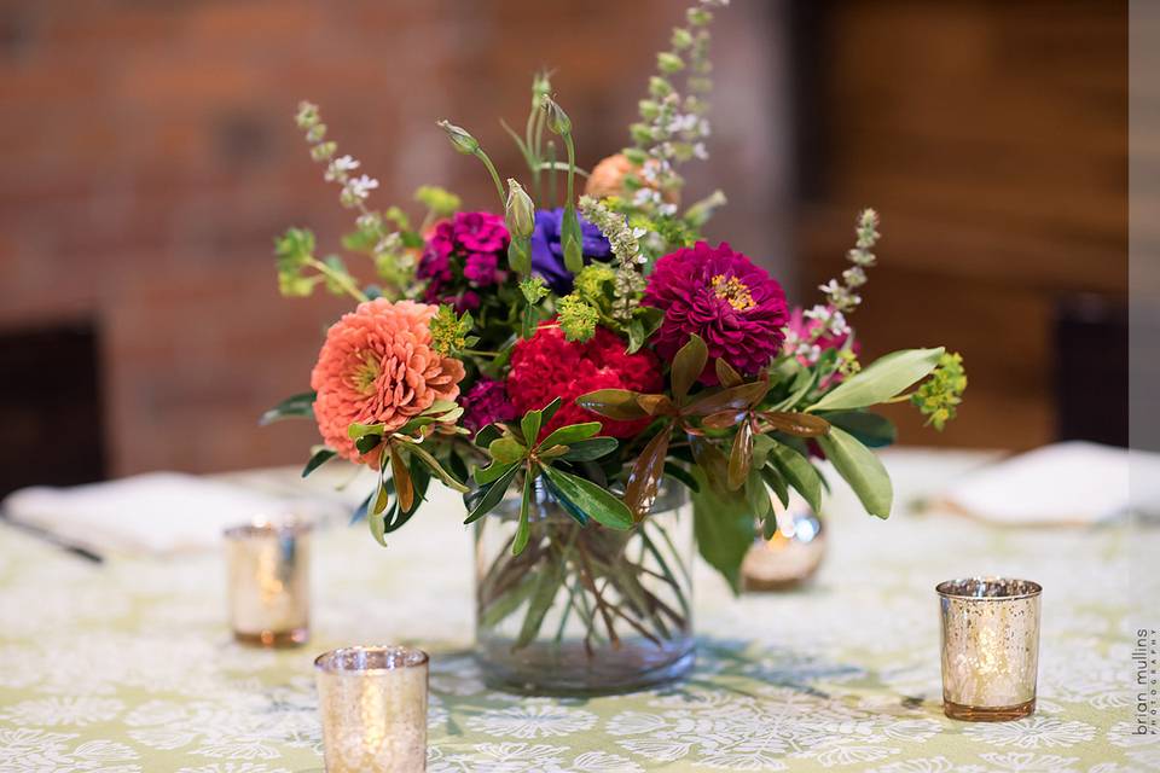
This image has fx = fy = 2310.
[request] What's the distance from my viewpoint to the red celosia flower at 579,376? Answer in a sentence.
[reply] The picture puts the red celosia flower at 579,376 at a depth of 123 cm.
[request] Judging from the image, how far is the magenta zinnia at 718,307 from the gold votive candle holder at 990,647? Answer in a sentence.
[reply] distance from the magenta zinnia at 718,307 to the gold votive candle holder at 990,647 is roughly 23 cm
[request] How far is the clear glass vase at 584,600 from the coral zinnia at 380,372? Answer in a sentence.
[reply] The clear glass vase at 584,600 and the coral zinnia at 380,372 are 19 cm apart.
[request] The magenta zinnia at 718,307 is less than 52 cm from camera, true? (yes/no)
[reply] no
